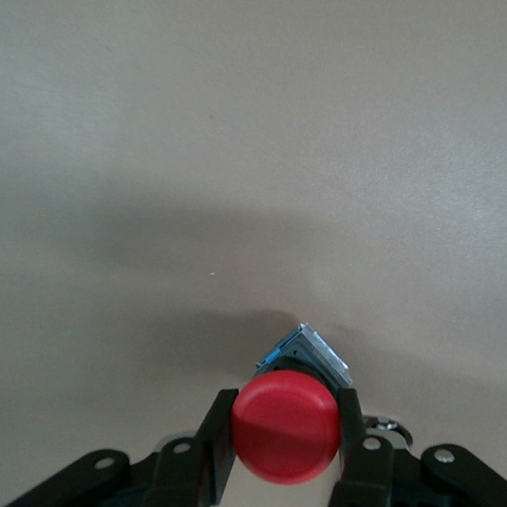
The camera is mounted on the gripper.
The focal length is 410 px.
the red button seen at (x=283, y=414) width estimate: 3.6cm.
